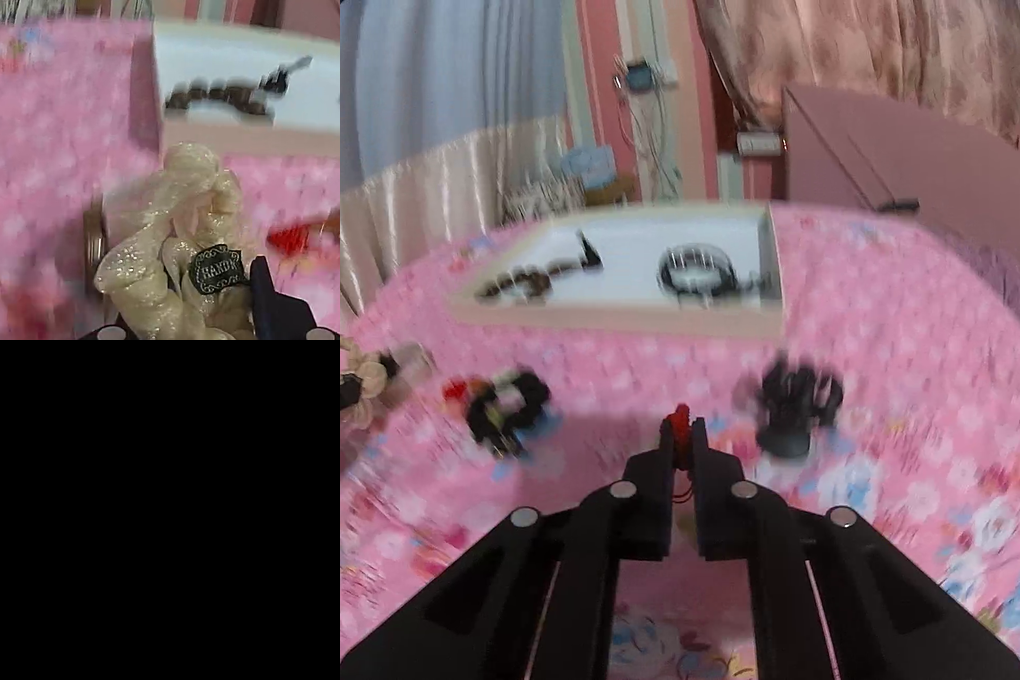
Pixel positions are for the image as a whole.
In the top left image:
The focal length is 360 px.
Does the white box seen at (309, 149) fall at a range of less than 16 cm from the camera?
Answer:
Nope.
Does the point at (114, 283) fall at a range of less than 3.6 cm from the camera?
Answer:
Nope.
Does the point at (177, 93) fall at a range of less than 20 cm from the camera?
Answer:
Nope.
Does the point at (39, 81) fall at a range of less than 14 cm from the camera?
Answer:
Nope.
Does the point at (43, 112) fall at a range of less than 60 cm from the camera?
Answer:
Yep.
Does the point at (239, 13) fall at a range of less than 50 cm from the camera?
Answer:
Nope.
